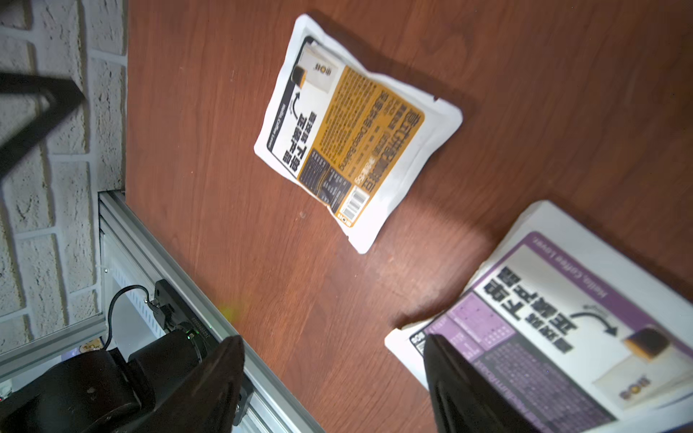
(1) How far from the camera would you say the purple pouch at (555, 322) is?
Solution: 11.8 cm
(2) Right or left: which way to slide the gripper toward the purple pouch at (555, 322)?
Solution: right
